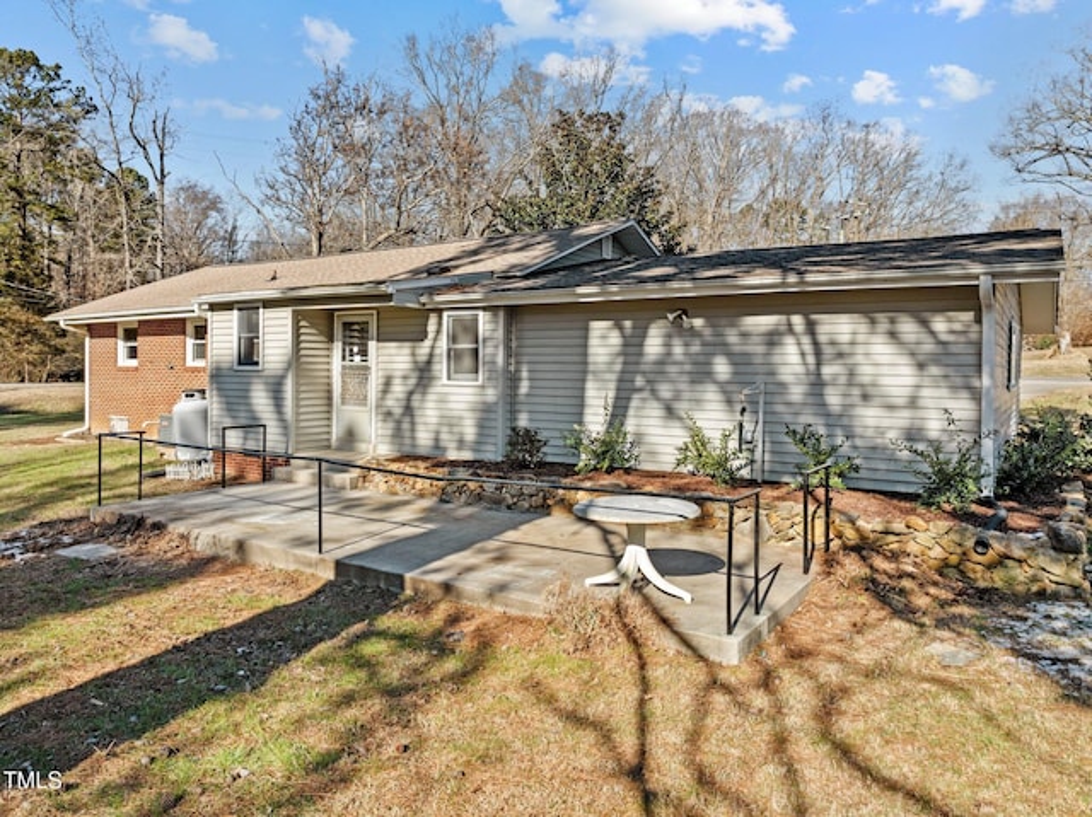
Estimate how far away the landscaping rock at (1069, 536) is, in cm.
561.3
